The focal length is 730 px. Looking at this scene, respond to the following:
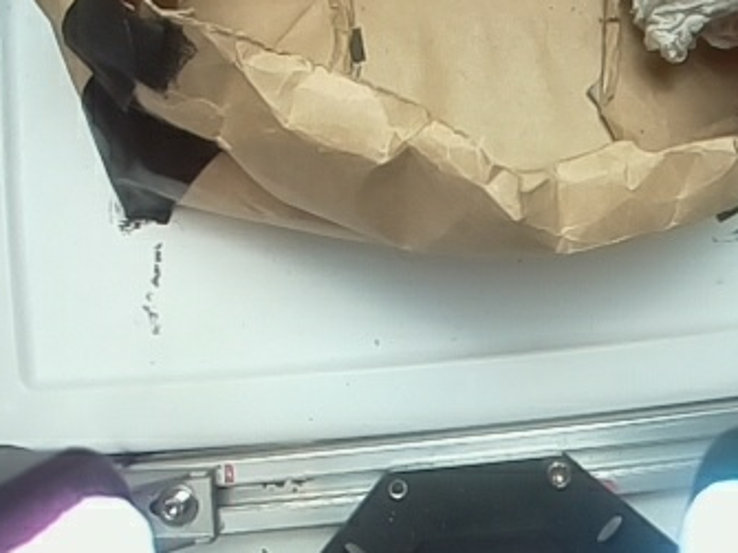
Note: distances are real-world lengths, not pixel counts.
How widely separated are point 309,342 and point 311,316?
1.2 centimetres

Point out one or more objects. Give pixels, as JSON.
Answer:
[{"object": "brown paper bag", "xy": [386, 172]}]

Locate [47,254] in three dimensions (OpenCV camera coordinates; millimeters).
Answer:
(-145, -10, 328)

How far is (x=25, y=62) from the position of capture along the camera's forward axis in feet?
1.08

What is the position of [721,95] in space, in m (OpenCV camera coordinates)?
(0.148, -0.075, 0.293)

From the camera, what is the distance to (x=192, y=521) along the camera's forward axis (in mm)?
323

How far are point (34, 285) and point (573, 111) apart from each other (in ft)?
0.82

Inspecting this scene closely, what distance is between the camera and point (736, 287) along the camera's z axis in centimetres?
31.6

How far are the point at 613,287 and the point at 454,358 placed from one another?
0.08m

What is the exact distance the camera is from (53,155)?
1.077ft

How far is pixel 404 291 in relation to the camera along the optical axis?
32.1 cm

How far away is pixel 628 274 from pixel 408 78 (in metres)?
0.13

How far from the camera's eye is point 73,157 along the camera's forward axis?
1.076 feet

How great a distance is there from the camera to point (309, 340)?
1.056 ft

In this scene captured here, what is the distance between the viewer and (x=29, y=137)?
329 mm
